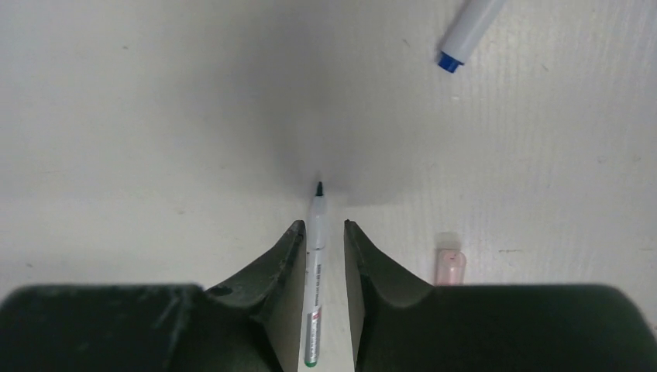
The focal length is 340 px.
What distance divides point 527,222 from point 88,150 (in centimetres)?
21.9

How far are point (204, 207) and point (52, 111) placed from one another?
0.086m

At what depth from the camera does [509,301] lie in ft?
0.113

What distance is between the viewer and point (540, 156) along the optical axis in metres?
0.139

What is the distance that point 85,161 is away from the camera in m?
0.174

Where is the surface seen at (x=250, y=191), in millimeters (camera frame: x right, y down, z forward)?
(-39, 1, 168)

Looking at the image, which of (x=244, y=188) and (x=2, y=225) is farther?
(x=2, y=225)

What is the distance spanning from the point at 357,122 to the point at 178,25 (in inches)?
3.26

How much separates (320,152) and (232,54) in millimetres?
55

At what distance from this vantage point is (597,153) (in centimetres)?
13.4

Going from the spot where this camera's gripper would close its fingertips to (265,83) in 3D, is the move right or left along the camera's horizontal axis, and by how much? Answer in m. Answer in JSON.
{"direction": "left", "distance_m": 0.026}

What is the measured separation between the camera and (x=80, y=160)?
175 mm

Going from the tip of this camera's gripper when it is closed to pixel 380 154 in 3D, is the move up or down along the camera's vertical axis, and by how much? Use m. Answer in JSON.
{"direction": "up", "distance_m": 0.033}

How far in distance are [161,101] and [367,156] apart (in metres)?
0.097

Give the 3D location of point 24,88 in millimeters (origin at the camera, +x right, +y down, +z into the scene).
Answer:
(-146, -48, 159)

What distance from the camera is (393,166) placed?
0.150m

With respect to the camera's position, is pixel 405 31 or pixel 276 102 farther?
pixel 276 102

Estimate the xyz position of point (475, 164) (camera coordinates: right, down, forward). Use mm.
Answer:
(63, -11, 144)

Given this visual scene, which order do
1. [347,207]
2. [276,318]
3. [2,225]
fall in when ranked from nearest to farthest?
[276,318], [347,207], [2,225]

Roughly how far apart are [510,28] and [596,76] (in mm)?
37

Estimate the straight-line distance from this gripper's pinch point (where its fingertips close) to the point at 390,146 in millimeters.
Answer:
46

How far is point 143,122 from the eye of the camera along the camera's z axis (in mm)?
158

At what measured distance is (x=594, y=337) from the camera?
3.2 cm

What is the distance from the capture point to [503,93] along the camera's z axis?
0.129m

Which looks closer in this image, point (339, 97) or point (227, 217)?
point (339, 97)

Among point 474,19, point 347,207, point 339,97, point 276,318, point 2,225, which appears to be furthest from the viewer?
point 2,225

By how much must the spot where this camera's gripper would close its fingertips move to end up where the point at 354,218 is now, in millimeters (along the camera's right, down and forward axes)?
(14, -3, 17)
